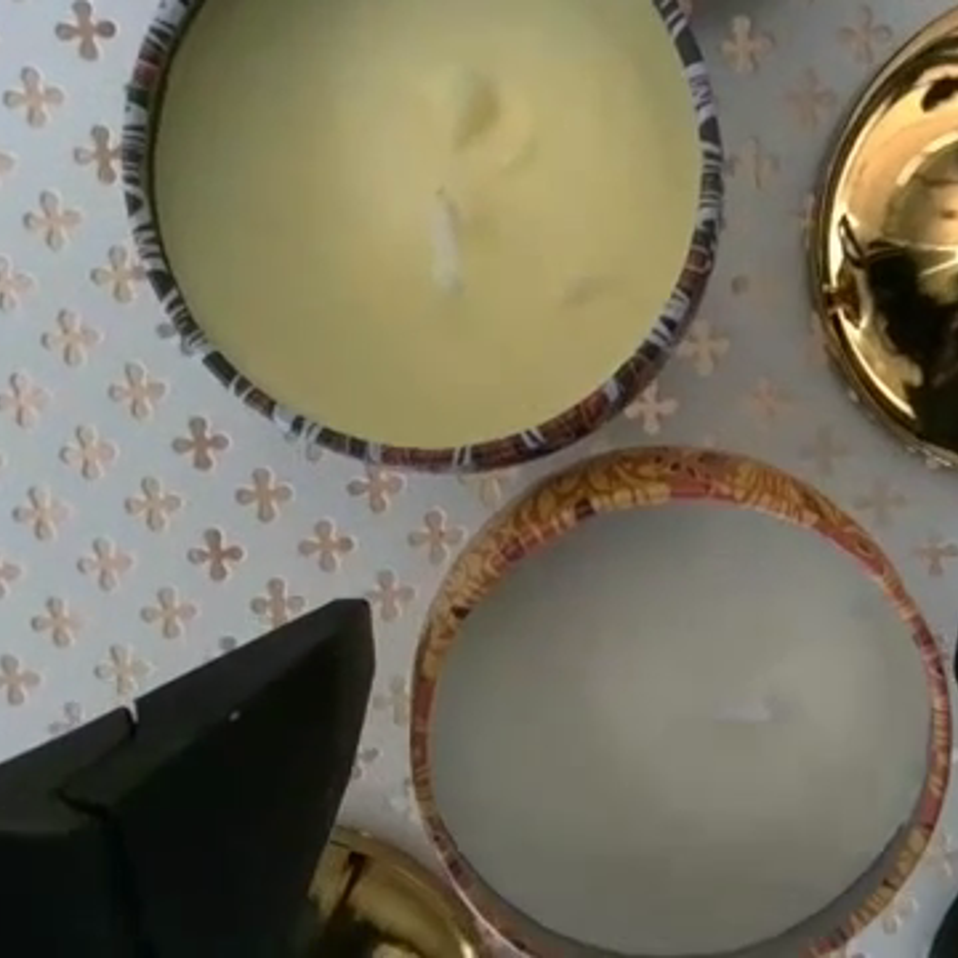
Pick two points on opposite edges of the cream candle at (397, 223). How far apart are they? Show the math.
Real span: about 5.4 cm
Edges: (160, 223), (693, 223)
Span in the image = 693 - 160 = 533 px
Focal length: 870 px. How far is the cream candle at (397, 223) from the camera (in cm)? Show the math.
Distance from the camera = focal length * real span / span in the image = 870 * 5.4 / 533 = 8.8 cm
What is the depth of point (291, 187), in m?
0.087
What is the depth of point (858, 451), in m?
0.124
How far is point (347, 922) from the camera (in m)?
0.121
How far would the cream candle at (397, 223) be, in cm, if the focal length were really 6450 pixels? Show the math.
Distance from the camera = focal length * real span / span in the image = 6450 * 5.4 / 533 = 65.3 cm
